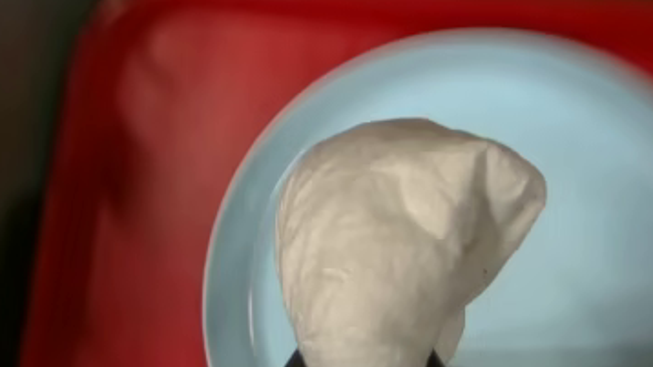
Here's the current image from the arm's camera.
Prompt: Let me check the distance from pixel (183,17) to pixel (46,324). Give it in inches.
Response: 5.0

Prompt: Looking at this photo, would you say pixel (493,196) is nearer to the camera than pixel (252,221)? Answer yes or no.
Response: yes

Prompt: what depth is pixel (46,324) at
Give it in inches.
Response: 9.3

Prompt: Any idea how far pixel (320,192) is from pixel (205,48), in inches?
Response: 6.0

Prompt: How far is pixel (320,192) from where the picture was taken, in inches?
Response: 3.3

